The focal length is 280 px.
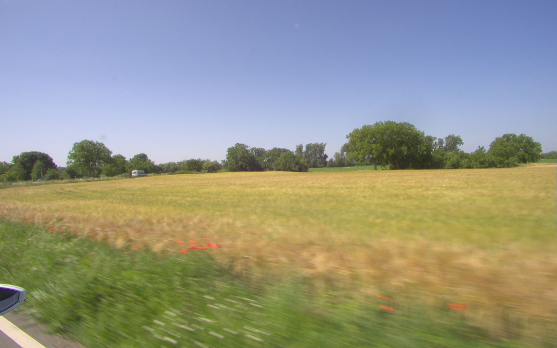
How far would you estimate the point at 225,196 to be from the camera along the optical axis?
16.0m

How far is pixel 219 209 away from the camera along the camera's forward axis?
1166 centimetres

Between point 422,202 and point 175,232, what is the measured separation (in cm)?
1003

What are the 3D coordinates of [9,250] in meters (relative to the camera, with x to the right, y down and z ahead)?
(-4.90, 1.25, 5.17)

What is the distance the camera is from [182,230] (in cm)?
713

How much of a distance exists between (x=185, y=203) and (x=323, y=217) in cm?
795

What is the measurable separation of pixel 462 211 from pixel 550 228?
2290mm

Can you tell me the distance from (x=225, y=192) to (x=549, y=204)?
16116mm

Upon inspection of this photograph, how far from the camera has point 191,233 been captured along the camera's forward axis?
23.1 ft

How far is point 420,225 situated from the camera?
7.59 metres

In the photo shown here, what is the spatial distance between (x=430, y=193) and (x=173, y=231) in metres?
11.8

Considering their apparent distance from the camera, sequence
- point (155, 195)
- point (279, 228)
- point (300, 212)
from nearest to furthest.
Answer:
point (279, 228), point (300, 212), point (155, 195)

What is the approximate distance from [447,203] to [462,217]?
357 cm

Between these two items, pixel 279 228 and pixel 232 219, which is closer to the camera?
pixel 279 228

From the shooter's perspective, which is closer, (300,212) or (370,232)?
(370,232)

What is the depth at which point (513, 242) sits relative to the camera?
5.46 meters

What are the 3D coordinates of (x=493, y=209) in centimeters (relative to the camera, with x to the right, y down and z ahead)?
(694, 95, 923)

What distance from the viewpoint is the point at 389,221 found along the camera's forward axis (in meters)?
8.38

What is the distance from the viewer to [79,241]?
20.0ft

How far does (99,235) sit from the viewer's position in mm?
6371

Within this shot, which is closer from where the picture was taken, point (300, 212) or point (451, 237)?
point (451, 237)

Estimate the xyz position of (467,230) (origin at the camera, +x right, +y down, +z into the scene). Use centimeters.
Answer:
(433, 114, 654)

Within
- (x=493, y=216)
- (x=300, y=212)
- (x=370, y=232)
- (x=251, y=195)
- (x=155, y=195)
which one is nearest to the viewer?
(x=370, y=232)
